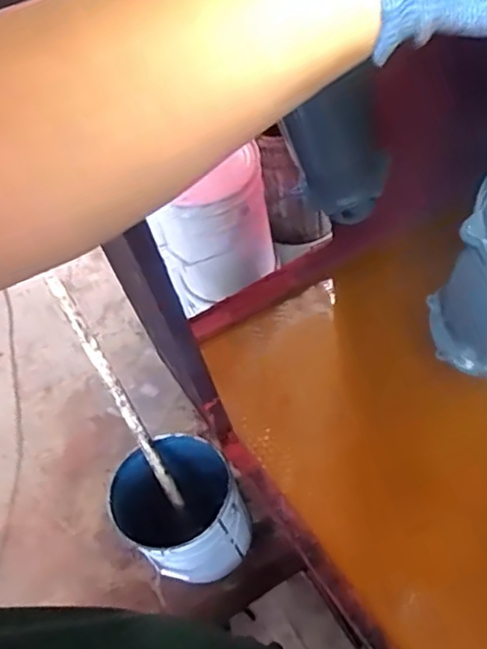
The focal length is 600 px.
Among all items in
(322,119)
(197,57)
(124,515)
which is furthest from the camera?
(124,515)

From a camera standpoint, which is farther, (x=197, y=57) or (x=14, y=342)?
(x=14, y=342)

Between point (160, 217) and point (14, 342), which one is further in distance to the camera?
point (14, 342)

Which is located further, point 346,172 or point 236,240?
point 236,240

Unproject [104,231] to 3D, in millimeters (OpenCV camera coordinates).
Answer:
(-64, -42, 321)

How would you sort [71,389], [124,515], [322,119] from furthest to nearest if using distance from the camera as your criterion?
[71,389] > [124,515] > [322,119]

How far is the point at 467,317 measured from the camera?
68.9 centimetres

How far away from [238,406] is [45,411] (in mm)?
958

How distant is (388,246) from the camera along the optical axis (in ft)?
4.686

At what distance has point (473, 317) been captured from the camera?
68.5 centimetres

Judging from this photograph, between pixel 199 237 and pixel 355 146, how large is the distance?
0.744m

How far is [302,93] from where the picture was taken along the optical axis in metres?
0.288

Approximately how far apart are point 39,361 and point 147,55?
80.19 inches

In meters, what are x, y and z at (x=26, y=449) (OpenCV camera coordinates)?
(-0.656, 0.413, 1.978)

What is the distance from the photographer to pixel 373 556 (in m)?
1.198

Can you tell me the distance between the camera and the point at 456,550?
115.1cm

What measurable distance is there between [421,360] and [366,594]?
0.541m

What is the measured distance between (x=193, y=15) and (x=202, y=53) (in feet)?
0.044

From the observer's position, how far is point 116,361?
2.136 meters

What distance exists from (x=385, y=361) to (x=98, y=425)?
0.965 metres

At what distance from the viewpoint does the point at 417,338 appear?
53.59 inches

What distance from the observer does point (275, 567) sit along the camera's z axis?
5.255ft

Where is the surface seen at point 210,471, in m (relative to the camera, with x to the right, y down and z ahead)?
(-0.076, 0.383, 1.513)
